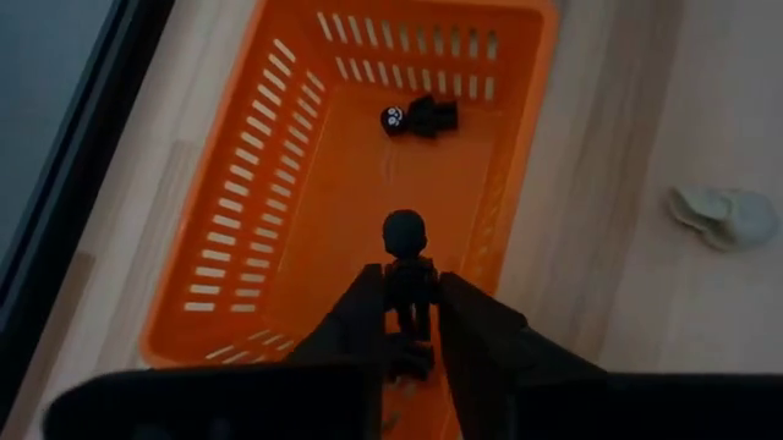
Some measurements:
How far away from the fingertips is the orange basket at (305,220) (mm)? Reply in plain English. The Euclidean distance from the gripper fingertips to the orange basket at (305,220) is 103 mm.
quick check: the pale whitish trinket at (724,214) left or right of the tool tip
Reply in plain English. In this image, the pale whitish trinket at (724,214) sits on the gripper's right.
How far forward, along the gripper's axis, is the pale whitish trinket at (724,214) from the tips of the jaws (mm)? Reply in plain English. The approach depth from the fingertips to the pale whitish trinket at (724,214) is about 45 mm.
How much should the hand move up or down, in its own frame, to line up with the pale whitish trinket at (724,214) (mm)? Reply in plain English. The gripper's vertical error to the pale whitish trinket at (724,214), expressed in its own frame, is 8 mm up.
